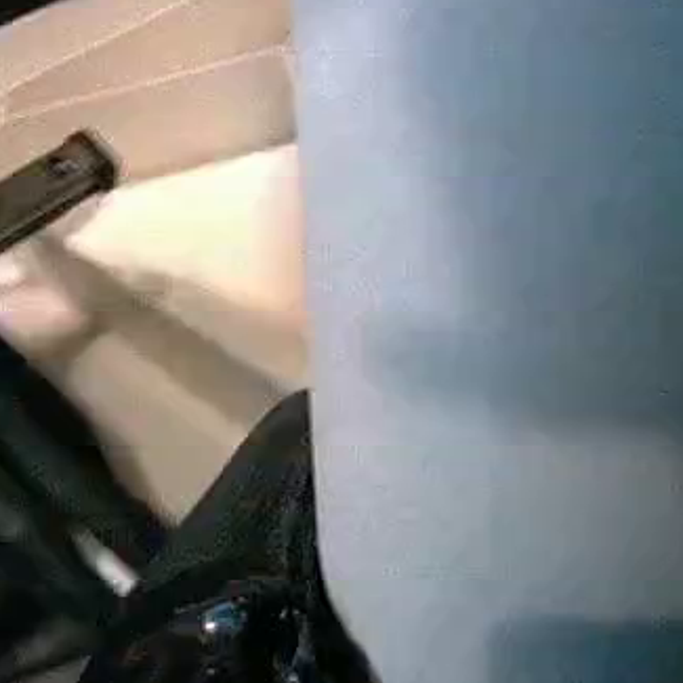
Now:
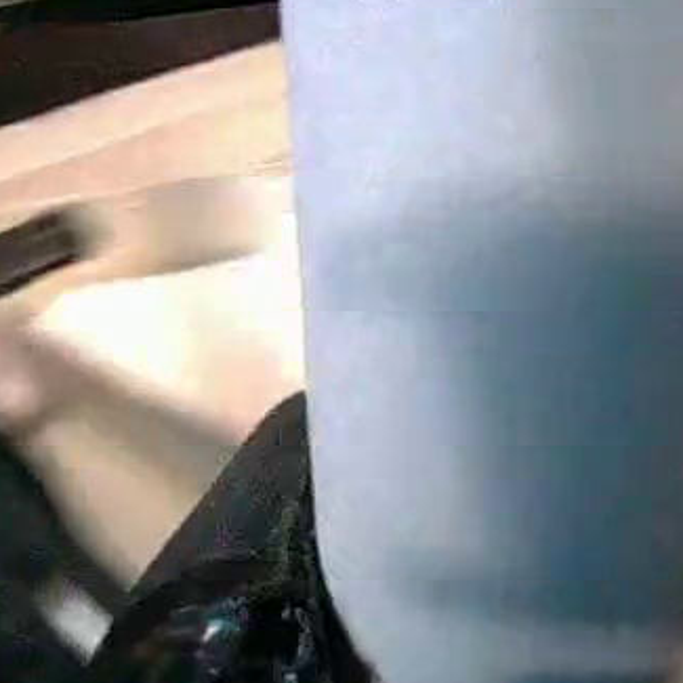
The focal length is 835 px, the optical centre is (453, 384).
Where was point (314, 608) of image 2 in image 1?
on the gripper
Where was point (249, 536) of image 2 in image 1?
on the gripper
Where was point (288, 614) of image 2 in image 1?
on the gripper
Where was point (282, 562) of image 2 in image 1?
on the gripper
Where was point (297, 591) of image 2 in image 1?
on the gripper
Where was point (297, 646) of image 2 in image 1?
on the gripper
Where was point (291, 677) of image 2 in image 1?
on the gripper
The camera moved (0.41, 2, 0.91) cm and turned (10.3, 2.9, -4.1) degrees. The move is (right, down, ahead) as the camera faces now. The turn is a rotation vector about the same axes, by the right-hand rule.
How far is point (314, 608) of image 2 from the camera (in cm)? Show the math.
In image 1: it moves with the camera, so can't triangulate
Depth ≈ 7.1 cm
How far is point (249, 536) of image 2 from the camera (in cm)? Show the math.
In image 1: it moves with the camera, so can't triangulate
Depth ≈ 7.2 cm
